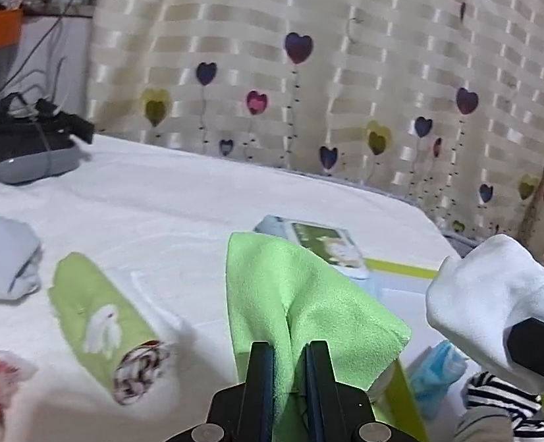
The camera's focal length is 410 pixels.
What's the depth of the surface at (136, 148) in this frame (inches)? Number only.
23.6
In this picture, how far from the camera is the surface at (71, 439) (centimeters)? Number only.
20.0
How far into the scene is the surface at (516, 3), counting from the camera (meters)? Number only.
0.723
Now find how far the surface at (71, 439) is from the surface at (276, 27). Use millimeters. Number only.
757
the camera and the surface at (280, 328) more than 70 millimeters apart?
yes
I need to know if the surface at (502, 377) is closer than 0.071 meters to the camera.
no
